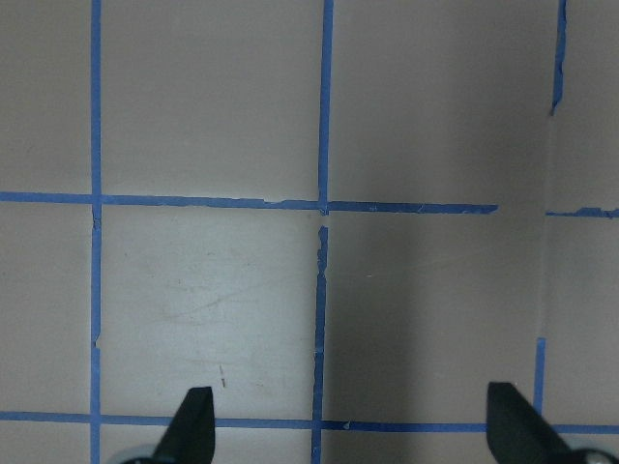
Estimate the distance from the camera to the surface at (53, 427).
A: 2015 millimeters B: 481 millimeters C: 984 millimeters
Answer:
B
Tell me the distance from the viewpoint to the surface at (289, 309).
A: 217 millimeters B: 1041 millimeters C: 476 millimeters D: 99 millimeters
Answer:
C
Could you estimate how far the surface at (485, 67) is from the camera?
A: 182 millimeters B: 462 millimeters C: 290 millimeters
Answer:
B
depth of the surface at (228, 334)
A: 227 millimeters B: 51 millimeters C: 476 millimeters D: 108 millimeters
Answer:
C
Does the surface at (159, 434) lie beyond 370 millimeters of the camera?
A: Yes B: No
Answer:
A
What distance separates the surface at (281, 415) from the camera?
A: 482 millimeters B: 764 millimeters
Answer:
A
The surface at (328, 449) is how far from the camera?
A: 485 millimeters B: 909 millimeters
Answer:
A
